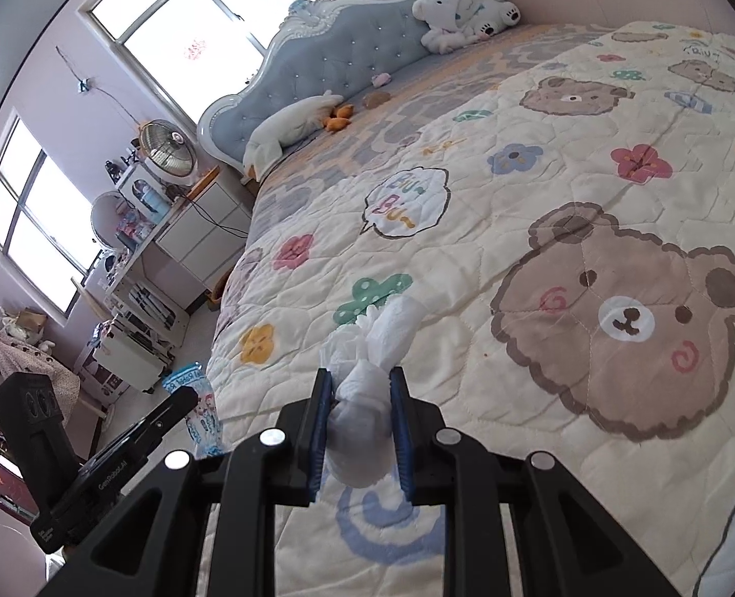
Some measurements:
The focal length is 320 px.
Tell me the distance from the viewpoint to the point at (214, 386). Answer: It's 0.388 m away.
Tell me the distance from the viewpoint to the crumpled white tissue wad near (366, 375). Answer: It's 0.107 m away.
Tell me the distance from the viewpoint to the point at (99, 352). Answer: It's 1.620 m away.
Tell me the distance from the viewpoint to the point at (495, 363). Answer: It's 0.217 m away.
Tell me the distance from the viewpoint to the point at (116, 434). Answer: It's 2.023 m away.
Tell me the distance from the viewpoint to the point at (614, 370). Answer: It's 0.157 m away.
